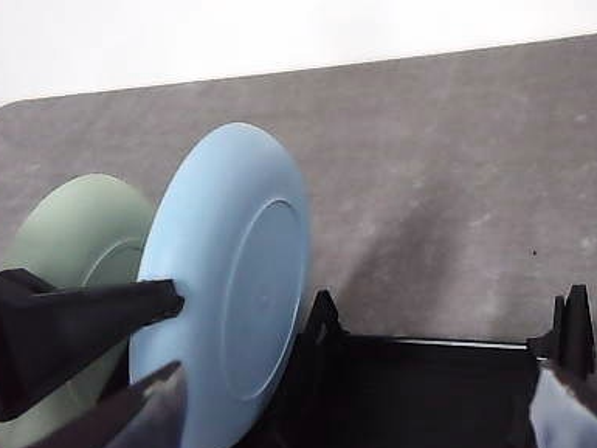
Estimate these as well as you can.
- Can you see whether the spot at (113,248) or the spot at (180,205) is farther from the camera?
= spot at (113,248)
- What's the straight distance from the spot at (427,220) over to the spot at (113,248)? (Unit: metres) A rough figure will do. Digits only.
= 0.27
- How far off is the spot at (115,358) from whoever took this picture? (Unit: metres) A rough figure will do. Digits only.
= 0.50
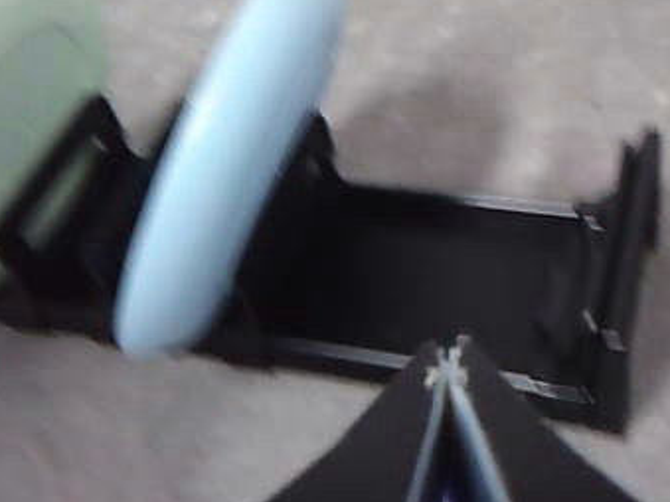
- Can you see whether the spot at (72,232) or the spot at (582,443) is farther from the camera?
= spot at (72,232)
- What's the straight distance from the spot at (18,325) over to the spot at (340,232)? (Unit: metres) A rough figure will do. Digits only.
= 0.18
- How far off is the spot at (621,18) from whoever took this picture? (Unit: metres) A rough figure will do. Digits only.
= 0.56
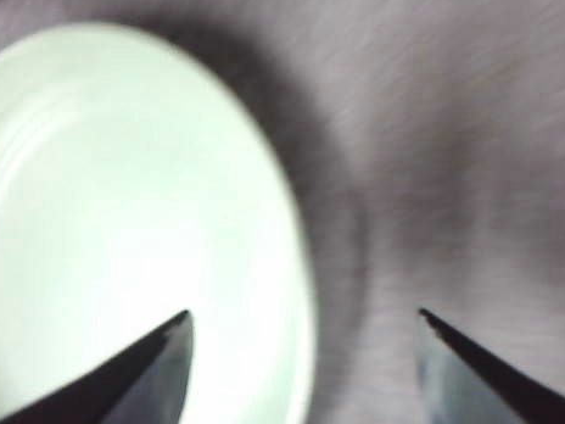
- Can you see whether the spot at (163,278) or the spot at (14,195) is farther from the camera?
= spot at (14,195)
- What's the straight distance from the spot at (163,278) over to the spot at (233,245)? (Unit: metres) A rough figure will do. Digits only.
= 0.04
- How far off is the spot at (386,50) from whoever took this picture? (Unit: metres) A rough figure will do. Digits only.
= 0.19
